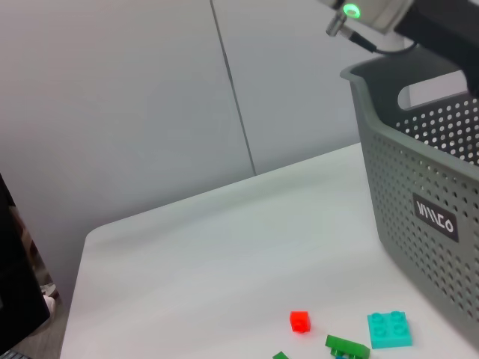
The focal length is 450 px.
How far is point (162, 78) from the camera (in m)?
0.736
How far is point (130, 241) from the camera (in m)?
0.681
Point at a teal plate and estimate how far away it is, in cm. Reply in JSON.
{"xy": [388, 329], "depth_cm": 37.7}
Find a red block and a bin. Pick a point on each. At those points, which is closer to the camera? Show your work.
Red block: at (299, 321), depth ≈ 40.7 cm
Bin: at (419, 164), depth ≈ 33.8 cm
Depths: 33.8 < 40.7
Answer: bin
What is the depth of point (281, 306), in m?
0.452
